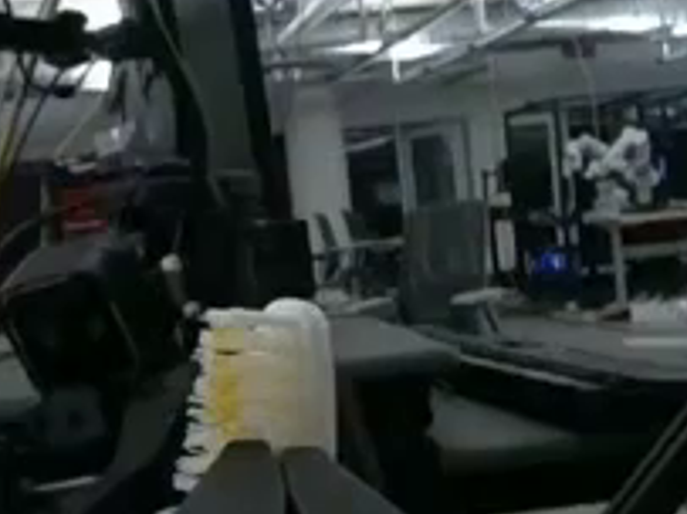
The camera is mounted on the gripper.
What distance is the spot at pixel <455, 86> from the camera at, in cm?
around 530.9 cm
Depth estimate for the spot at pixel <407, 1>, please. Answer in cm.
around 521.6 cm
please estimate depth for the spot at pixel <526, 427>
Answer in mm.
around 945 mm
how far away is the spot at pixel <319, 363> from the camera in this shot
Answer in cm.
around 12.5 cm
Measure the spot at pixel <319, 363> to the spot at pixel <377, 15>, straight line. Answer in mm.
around 5185 mm
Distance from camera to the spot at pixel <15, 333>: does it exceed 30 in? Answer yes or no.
no
